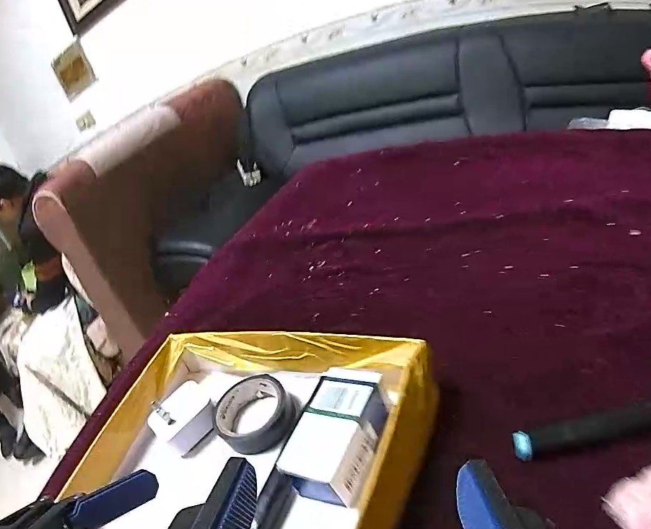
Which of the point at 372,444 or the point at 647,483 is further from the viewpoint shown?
the point at 372,444

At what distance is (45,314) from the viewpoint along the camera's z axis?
1580 mm

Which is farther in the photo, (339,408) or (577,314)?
(577,314)

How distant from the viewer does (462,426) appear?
24.4 cm

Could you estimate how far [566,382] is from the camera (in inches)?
9.44

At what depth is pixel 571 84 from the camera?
3.741 ft

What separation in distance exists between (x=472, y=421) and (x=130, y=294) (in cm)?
132.7

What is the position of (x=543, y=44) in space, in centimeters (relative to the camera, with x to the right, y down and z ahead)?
(64.3, -72.1, 114.2)

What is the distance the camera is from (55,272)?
1.490m

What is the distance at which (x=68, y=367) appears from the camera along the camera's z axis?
5.023 feet

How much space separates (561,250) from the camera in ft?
1.129

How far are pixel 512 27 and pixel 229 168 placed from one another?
117.6 cm

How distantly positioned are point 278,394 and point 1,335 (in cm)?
246.5

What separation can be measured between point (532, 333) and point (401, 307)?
111mm

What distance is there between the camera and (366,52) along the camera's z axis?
1.437m

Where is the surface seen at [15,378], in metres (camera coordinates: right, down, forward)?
(-1.815, 0.554, 2.056)

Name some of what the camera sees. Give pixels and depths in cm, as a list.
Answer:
- blue-capped marker (600, 428): 19.2 cm

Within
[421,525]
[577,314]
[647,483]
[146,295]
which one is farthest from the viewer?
[146,295]
